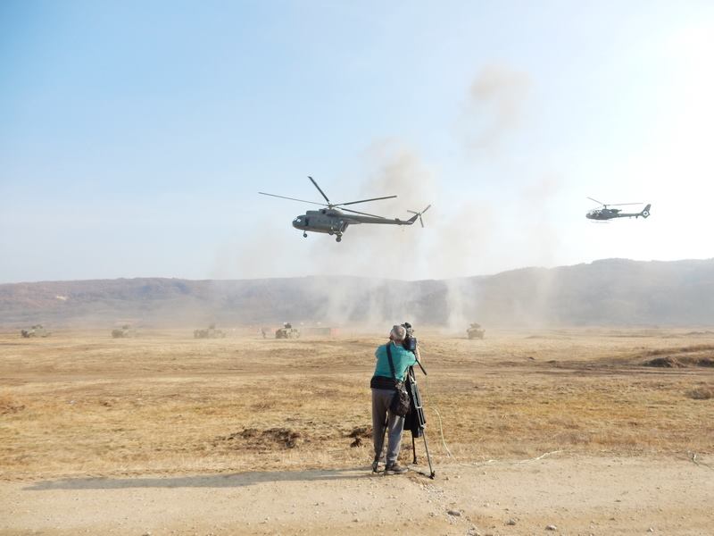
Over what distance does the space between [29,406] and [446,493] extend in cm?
1581

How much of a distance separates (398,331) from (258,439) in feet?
18.5

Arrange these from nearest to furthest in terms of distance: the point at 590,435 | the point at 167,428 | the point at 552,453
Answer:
the point at 552,453, the point at 590,435, the point at 167,428

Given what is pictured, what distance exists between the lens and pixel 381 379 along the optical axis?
346 inches

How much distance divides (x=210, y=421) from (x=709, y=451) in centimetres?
1205

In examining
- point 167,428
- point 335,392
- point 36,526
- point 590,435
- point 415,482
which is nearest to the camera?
point 36,526

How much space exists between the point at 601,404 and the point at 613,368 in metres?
14.4

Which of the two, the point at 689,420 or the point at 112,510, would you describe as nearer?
the point at 112,510

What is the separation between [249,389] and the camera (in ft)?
75.2

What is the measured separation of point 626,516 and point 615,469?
6.79 ft

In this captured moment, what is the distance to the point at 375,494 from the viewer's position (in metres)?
7.58

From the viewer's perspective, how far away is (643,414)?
15.5 m

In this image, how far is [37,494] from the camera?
7727 millimetres

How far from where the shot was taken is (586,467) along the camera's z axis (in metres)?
8.86

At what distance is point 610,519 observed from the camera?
6.74 meters

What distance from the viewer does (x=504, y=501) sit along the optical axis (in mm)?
7320

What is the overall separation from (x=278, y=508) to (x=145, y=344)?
49.3m

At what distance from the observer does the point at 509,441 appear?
11.8 meters

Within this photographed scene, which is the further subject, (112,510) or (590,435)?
(590,435)

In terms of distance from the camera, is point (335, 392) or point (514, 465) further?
point (335, 392)

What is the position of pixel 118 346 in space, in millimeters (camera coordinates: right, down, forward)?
(-21096, 6900, 48781)

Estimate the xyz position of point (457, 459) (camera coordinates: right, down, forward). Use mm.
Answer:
(1735, 3308, 9539)

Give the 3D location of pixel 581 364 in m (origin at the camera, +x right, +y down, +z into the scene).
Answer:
(13.77, 5.89, 33.88)
